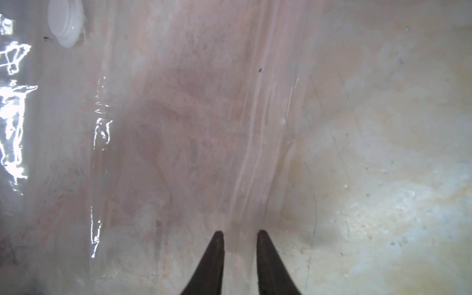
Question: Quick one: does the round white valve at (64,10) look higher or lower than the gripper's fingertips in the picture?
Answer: Higher

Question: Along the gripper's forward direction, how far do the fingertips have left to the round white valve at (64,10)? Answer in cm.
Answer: Approximately 16.5cm

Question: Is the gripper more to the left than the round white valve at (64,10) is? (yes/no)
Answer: No

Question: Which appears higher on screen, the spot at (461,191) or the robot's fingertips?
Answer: The spot at (461,191)

